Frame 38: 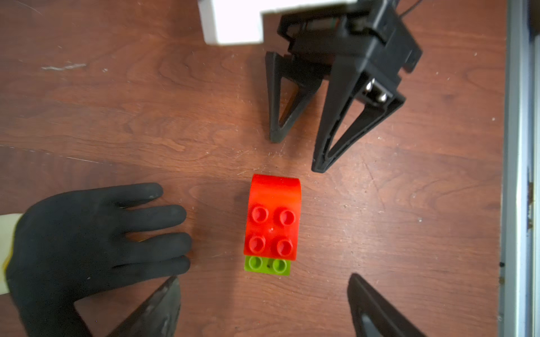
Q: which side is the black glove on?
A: Left
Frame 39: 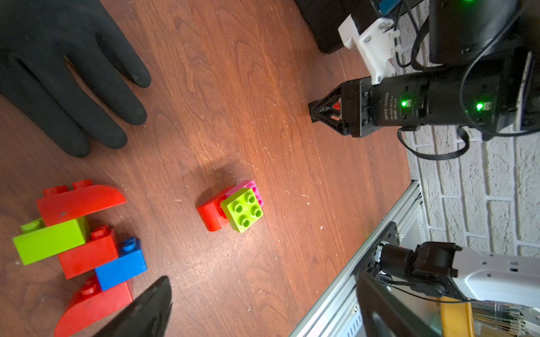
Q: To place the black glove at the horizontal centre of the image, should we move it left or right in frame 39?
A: Right
